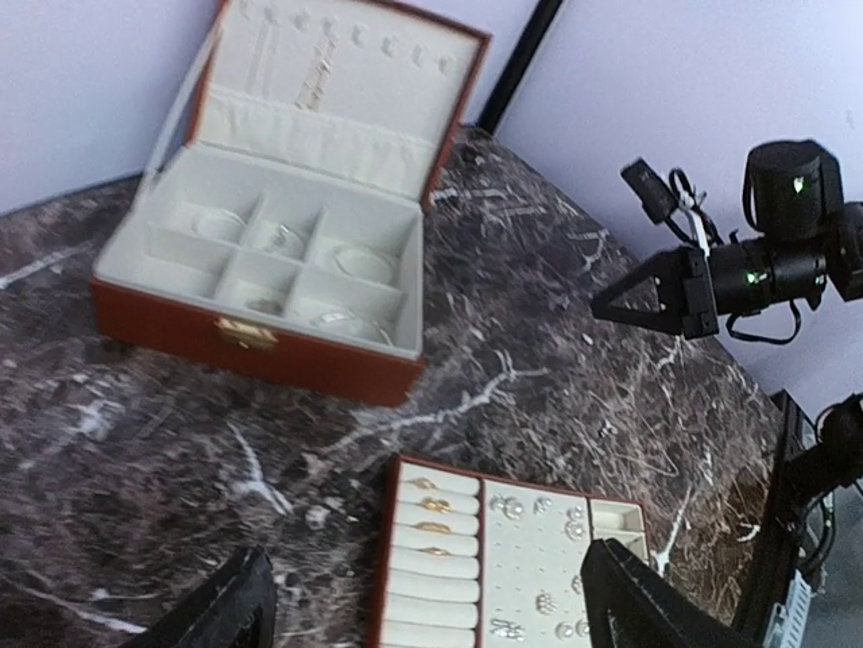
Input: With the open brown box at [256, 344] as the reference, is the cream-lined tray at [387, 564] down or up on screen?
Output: Down.
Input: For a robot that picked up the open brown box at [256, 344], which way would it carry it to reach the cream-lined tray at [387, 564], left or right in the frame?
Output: Right.
